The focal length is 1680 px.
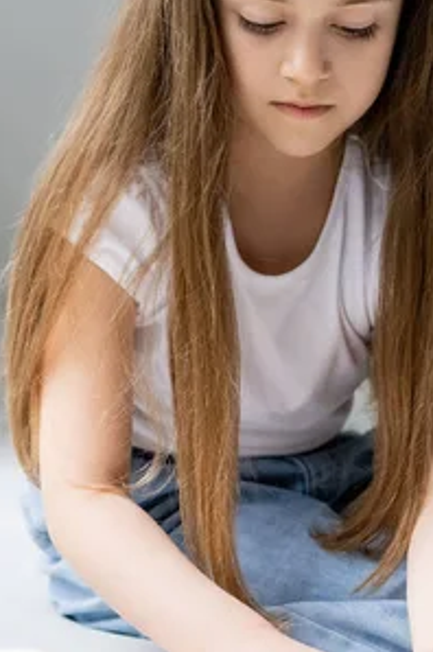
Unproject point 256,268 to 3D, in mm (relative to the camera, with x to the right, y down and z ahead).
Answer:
(30, -44, 1265)

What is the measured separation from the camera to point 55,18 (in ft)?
8.38

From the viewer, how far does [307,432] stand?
131 centimetres

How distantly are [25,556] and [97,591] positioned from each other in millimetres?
269

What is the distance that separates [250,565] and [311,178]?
11.5 inches

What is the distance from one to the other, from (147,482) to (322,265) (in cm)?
21

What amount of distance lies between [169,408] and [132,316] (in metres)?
0.08

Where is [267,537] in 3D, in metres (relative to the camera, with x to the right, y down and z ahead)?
(0.04, 0.15, 1.19)

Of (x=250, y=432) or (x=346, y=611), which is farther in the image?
(x=250, y=432)

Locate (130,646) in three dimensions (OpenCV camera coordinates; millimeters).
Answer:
(-58, 216, 1149)

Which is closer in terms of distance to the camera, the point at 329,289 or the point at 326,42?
the point at 326,42

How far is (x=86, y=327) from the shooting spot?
117cm

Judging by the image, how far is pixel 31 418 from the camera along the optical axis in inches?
48.7

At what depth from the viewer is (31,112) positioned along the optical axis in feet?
8.44

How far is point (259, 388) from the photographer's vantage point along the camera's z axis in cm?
127

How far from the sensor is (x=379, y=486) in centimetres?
120

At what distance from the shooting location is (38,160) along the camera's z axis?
2.57 metres

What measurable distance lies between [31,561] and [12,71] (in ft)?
4.38

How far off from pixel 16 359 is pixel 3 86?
1396 mm

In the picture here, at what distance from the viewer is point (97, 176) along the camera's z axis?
118cm
